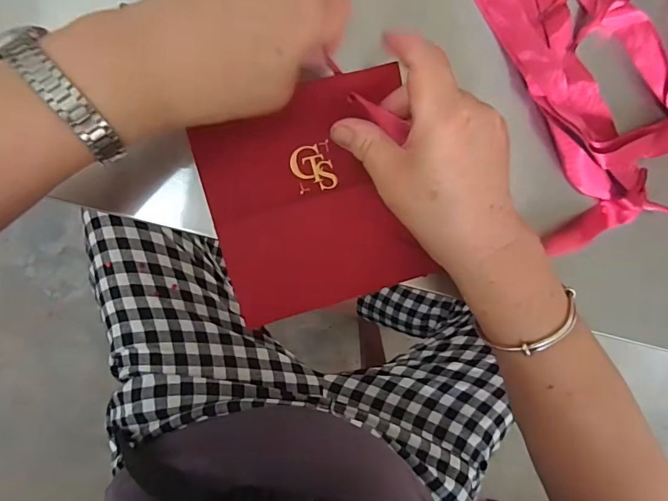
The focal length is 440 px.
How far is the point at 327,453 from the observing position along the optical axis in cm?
37.7

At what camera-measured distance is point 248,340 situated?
0.492 meters

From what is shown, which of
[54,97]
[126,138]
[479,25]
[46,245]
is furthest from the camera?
[46,245]

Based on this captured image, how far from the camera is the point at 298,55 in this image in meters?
0.202

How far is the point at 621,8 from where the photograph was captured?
0.981 ft

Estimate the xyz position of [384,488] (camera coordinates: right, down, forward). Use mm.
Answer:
(44, 206, 377)

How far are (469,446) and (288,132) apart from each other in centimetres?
40.9

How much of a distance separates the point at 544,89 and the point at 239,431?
359 millimetres

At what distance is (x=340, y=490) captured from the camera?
14.11 inches

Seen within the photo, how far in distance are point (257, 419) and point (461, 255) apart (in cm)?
25.9

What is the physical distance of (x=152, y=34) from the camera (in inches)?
7.05

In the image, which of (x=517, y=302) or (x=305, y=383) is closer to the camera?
(x=517, y=302)

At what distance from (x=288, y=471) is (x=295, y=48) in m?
0.313

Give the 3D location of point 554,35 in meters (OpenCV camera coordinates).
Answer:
(0.151, -0.147, 0.299)

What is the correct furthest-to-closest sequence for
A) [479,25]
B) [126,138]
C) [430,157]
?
[479,25]
[430,157]
[126,138]

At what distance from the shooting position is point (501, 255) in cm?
23.7

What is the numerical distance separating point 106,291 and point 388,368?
33.1 cm

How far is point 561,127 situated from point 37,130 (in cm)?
30.2

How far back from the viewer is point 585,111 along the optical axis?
0.304 metres

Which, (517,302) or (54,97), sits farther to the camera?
(517,302)

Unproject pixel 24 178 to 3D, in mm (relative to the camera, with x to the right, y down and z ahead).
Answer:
(-121, -28, 171)

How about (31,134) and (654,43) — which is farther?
(654,43)

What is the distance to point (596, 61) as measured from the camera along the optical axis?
0.327 meters
